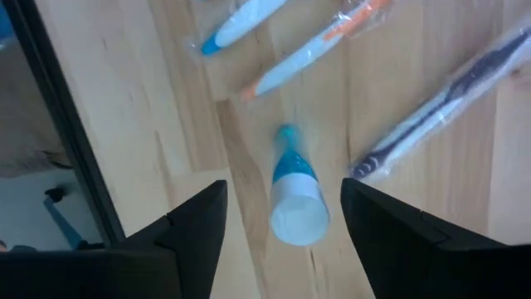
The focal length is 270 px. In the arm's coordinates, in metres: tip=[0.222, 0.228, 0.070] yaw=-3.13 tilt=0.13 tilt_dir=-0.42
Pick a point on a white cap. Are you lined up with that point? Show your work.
White cap: at (296, 203)
Going straight down, the gripper lands at: (290, 192)
Error right in the image ≈ 0.002 m
Error up in the image ≈ 0.003 m
Image right, in the arm's axes = (cos(yaw), sin(yaw)) = (cos(-3.13), sin(-3.13)) = (-1.000, -0.012)
Image up, in the arm's axes = (-sin(yaw), cos(yaw)) = (0.012, -1.000)
Move = error right · image right + error up · image up = 0.002 · (-1.000, -0.012) + 0.003 · (0.012, -1.000) = (-0.002, -0.003) m
Goal = tip + move = (0.222, 0.228) + (-0.002, -0.003) = (0.220, 0.225) m
Length of the move = √((-0.002)² + (-0.003)²) = 0.004 m
Lined up (within 0.02 m)? 0.004 < 0.02, so yes
